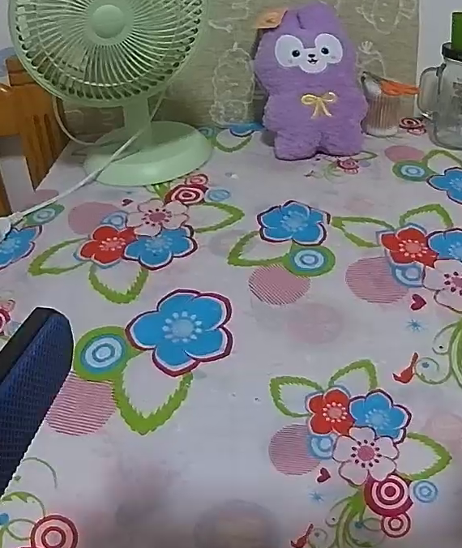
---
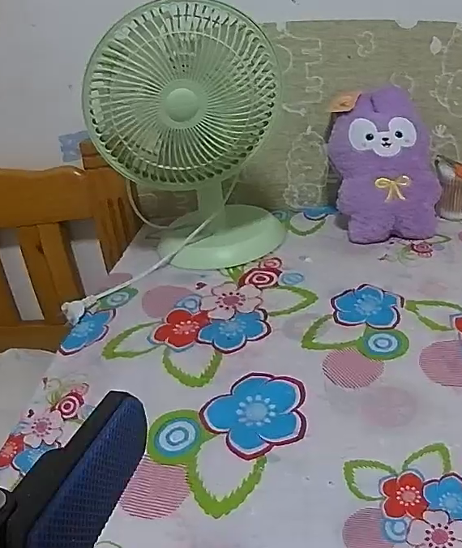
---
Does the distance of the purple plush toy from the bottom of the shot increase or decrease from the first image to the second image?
decrease
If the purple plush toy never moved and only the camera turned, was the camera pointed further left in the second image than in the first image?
yes
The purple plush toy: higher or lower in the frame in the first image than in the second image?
higher
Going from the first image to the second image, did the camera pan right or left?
left
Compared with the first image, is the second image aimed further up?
yes
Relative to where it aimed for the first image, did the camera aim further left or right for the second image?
left
